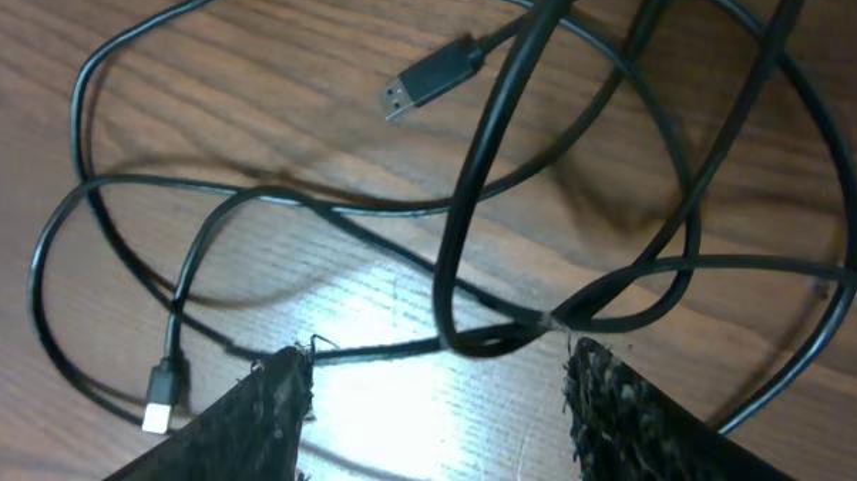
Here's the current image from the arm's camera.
Q: Relative to the gripper in the camera image, which side does the small plug at <167, 374> leave unoccupied, left or right?
A: right
Q: To find the USB plug at <451, 63> in the image after spotting the small plug at <167, 374>, should I look left or right?
A: right
